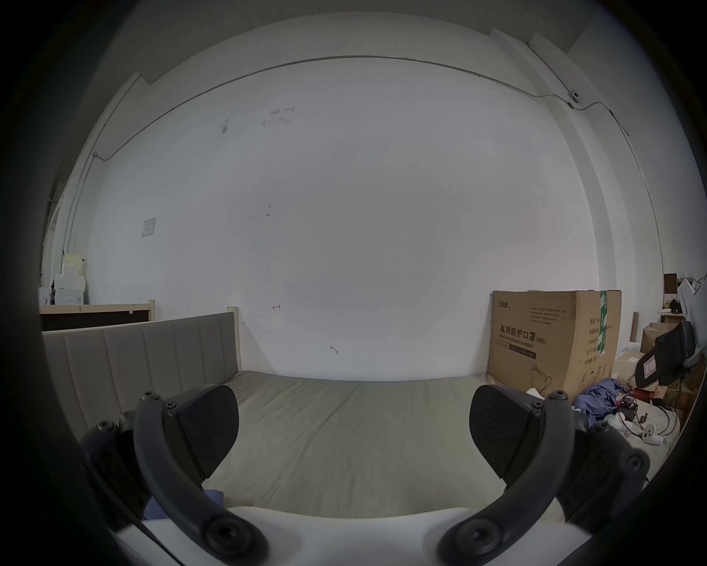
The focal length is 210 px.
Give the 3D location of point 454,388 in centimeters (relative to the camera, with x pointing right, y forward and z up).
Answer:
(50.3, 88.7, -52.9)

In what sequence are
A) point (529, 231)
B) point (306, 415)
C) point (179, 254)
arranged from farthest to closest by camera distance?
point (179, 254) > point (529, 231) > point (306, 415)

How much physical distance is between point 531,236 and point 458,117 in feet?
3.317

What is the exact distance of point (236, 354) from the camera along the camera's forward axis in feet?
3.522

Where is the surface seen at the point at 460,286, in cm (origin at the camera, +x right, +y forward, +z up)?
(59.8, 107.8, -1.6)

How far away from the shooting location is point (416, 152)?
1116 mm

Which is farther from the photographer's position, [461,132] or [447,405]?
[461,132]

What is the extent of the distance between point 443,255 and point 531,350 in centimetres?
68.2

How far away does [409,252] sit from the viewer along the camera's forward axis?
1.100m

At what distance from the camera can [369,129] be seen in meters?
1.138

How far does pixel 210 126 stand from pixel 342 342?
2129 millimetres

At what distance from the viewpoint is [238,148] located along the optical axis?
46.76 inches

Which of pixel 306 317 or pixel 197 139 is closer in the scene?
pixel 306 317

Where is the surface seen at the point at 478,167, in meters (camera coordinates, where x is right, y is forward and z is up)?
(0.827, 1.086, 0.768)

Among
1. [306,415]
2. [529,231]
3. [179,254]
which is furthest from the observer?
[179,254]

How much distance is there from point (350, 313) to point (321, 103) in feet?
5.016

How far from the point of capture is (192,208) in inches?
46.66

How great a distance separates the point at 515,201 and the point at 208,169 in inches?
87.94

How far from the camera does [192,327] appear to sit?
718 mm

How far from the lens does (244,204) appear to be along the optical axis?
116.3cm

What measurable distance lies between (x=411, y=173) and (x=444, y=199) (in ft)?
0.813

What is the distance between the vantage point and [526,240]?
1.052m

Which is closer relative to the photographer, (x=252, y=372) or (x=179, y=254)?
(x=252, y=372)
